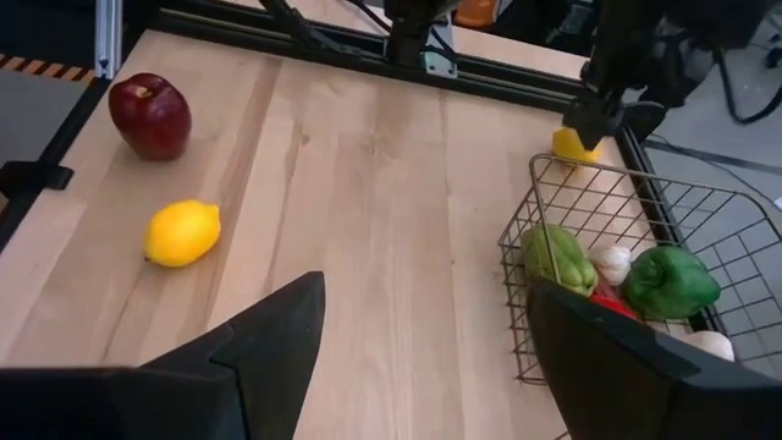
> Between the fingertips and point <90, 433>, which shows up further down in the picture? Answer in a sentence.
Point <90, 433> is further down in the picture.
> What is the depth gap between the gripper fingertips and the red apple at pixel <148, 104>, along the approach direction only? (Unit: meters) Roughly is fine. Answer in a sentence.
Along the gripper's pointing direction, the red apple at pixel <148, 104> lies ahead of the fingertips by 0.29 m.
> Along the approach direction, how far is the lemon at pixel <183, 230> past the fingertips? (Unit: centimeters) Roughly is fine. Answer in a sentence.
Moving straight along its axis, the tool tip reaches the level of the lemon at pixel <183, 230> after 22 cm.
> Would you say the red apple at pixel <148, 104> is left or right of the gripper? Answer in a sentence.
To reach the red apple at pixel <148, 104>, the hand has to go left.
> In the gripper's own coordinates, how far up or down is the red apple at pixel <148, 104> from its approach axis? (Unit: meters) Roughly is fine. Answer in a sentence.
In the gripper frame, the vertical correction needed to align with the red apple at pixel <148, 104> is 0.03 m up.
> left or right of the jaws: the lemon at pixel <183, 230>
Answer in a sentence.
Measured against the claw, the lemon at pixel <183, 230> lies left.
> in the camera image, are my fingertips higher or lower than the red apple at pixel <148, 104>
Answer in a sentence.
The fingertips are lower in the camera image.
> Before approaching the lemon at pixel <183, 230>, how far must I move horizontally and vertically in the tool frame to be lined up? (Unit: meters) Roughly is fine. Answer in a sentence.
The in-plane displacement from the gripper axis to the lemon at pixel <183, 230> amounts to 0.19 m left and 0.07 m down.
